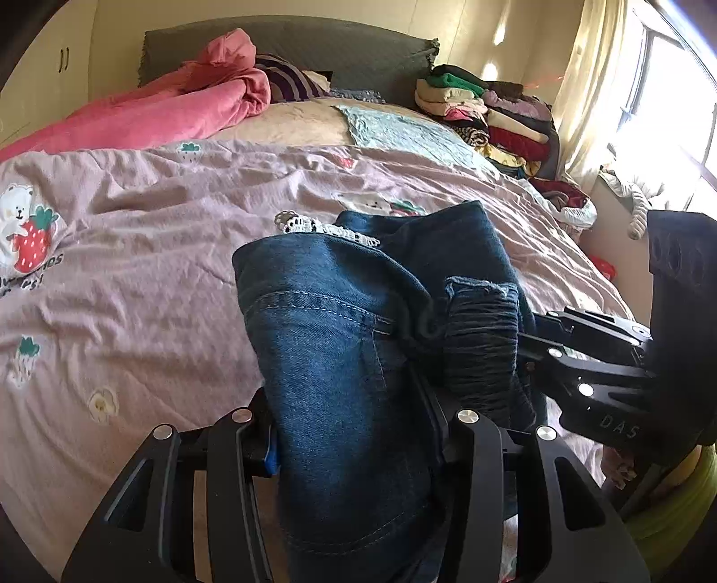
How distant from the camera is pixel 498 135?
1.365 meters

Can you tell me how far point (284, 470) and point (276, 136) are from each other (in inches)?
28.82

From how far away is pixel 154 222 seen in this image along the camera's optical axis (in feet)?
0.834

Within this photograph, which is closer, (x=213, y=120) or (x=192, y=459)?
(x=192, y=459)

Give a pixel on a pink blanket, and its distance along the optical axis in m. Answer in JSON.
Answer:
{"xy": [179, 107], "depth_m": 0.460}

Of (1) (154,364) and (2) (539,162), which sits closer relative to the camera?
(1) (154,364)

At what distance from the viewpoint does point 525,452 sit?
6.1cm

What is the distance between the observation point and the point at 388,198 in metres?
0.391

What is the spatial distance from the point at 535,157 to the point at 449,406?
200.7 centimetres

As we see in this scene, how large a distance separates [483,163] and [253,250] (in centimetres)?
98.7

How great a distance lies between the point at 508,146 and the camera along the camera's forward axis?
1.393 meters

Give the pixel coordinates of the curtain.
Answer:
(587, 90)

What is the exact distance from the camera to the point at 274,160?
16.98 inches

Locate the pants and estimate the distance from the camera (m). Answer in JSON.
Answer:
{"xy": [340, 340], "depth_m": 0.105}

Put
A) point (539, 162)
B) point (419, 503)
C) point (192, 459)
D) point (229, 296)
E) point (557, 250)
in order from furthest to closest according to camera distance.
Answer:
1. point (539, 162)
2. point (557, 250)
3. point (229, 296)
4. point (419, 503)
5. point (192, 459)

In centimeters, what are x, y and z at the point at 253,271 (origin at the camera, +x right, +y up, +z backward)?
(-4.3, 1.0, -11.1)

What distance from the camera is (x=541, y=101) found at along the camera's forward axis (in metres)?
1.302

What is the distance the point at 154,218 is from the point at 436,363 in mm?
335

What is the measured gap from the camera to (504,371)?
100mm

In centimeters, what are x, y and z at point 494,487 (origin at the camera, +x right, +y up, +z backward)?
(3.3, -4.6, -4.7)
